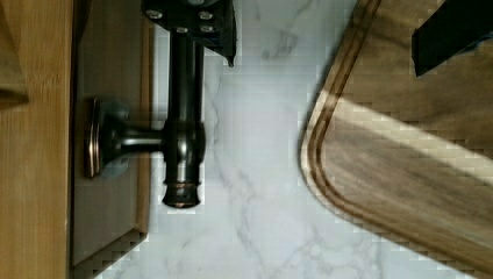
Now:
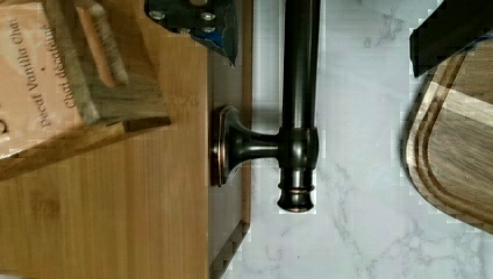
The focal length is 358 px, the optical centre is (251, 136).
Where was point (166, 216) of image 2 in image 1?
[20, 205]
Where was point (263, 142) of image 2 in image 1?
[143, 133]
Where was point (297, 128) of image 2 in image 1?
[181, 120]
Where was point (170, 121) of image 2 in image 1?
[28, 99]
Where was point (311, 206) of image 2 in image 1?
[198, 202]
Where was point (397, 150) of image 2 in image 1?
[294, 158]
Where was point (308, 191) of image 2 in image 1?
[195, 185]
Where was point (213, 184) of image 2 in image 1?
[85, 175]
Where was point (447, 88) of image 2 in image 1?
[336, 98]
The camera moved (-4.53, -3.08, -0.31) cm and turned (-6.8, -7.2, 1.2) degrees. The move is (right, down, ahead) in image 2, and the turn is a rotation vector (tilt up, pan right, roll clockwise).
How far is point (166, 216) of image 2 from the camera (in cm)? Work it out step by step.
Same point in image 1: (20, 205)
Lens distortion: small
Without the rotation = (20, 205) rotated by (6.8, 7.2, -1.2) degrees = (83, 162)
Parallax in x = 83 - 166 = -83 px
Pixels from centre = 83 - 251 = -168 px
Depth = (focal length * move right - pixels from centre * move ahead) / parallax = (358 * (-4.53) - (-168) * (-0.31)) / (-83) = (-1621.74 - 52.08) / (-83) = -1673.82 / (-83) = 20.2 cm
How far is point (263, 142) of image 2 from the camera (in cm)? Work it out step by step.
Same point in image 1: (143, 133)
Lens distortion: small
Without the rotation = (143, 133) rotated by (6.8, 7.2, -1.2) degrees = (189, 93)
Parallax in x = 189 - 263 = -74 px
Pixels from centre = 189 - 251 = -62 px
Depth = (focal length * move right - pixels from centre * move ahead) / parallax = (358 * (-4.53) - (-62) * (-0.31)) / (-74) = (-1621.74 - 19.22) / (-74) = -1640.96 / (-74) = 22.2 cm
